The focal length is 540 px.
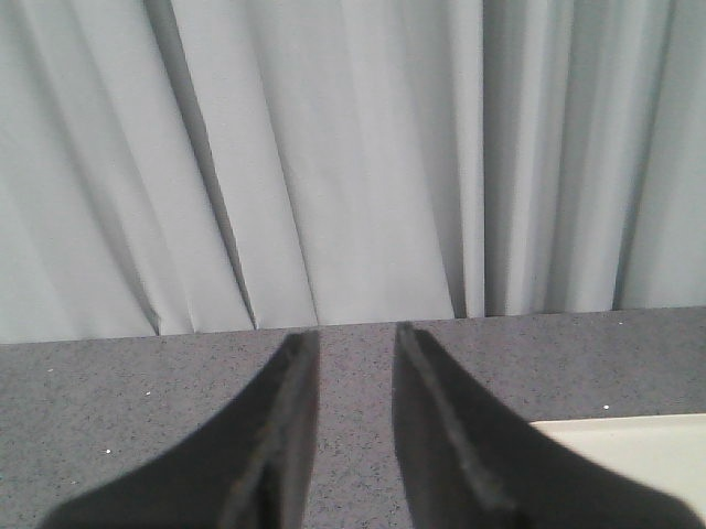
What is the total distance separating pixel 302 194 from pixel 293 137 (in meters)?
0.07

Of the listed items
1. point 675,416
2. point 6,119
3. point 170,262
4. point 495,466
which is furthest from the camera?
point 170,262

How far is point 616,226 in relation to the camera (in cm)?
69.0

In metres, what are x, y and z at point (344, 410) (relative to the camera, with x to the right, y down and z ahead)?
(-0.010, 0.193, 0.613)

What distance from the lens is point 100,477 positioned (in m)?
0.56

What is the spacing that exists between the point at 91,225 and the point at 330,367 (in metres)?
0.35

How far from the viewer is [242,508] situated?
60 mm

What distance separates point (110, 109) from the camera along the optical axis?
0.63m

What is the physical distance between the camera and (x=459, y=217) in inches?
27.44

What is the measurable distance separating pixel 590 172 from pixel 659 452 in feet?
1.05

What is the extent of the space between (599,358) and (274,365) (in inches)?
25.43

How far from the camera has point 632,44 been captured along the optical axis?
58.3 cm

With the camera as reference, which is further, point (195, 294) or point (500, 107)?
point (195, 294)

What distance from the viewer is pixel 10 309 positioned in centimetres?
76.0

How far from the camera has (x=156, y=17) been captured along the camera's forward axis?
58.7 centimetres

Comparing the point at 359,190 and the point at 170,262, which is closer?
the point at 359,190

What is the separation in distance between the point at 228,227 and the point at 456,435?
64.5 cm

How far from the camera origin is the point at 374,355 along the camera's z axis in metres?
0.69

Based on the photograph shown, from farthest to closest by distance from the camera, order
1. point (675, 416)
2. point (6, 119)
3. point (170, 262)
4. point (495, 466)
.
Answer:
point (170, 262) > point (6, 119) > point (675, 416) > point (495, 466)

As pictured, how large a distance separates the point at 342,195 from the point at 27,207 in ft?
1.29

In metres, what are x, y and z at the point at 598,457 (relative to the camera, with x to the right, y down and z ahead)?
(0.235, 0.210, 0.525)

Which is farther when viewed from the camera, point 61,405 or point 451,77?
point 61,405

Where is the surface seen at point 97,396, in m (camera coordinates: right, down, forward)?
(-0.315, 0.192, 0.671)
